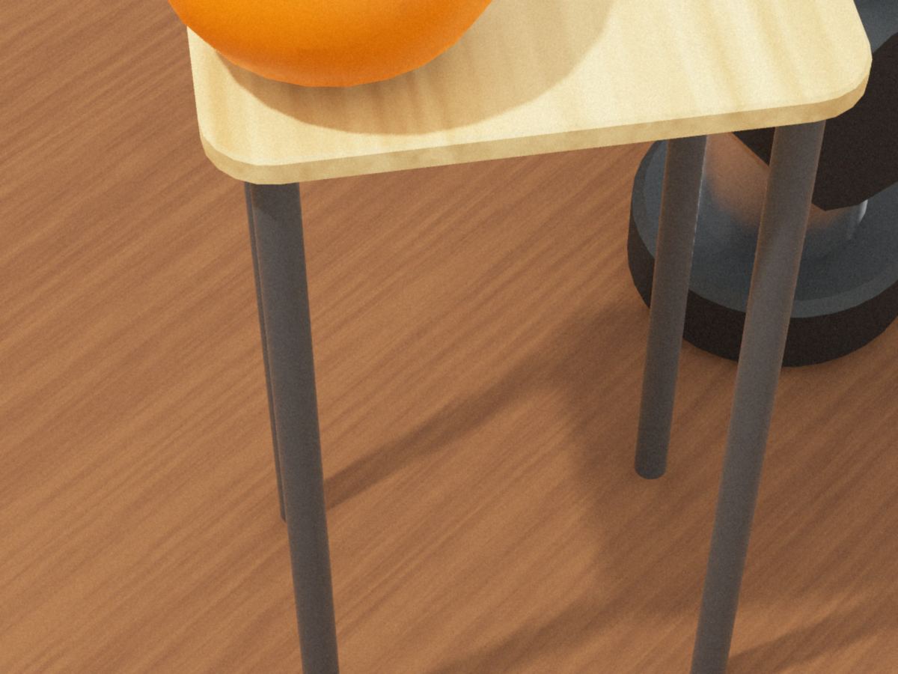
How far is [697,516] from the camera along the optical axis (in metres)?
0.745

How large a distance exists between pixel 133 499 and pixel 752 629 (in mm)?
206

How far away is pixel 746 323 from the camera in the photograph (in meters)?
0.564

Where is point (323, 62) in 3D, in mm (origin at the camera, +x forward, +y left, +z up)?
(458, 25, 55)

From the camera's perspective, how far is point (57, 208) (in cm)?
82.9

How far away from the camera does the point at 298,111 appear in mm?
487

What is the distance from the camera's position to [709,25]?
1.649 feet

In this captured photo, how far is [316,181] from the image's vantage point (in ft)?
2.747

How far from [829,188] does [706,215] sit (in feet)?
0.231

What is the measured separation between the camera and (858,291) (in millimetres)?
760

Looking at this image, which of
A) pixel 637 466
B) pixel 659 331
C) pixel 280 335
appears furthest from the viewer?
pixel 637 466

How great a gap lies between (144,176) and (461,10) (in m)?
0.396

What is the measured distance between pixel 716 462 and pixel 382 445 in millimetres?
112

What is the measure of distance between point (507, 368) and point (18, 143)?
21.0 centimetres

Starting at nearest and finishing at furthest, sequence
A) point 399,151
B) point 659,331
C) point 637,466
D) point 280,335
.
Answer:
point 399,151, point 280,335, point 659,331, point 637,466

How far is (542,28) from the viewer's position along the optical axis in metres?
0.502

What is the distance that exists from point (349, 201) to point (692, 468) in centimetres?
16.7

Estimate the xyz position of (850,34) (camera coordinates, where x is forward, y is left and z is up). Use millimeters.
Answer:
(501, -88, 67)

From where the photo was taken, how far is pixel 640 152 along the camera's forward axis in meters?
0.846

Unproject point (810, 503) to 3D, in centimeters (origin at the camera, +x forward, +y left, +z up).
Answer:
(74.8, -11.9, -5.5)

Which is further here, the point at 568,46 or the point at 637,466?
the point at 637,466
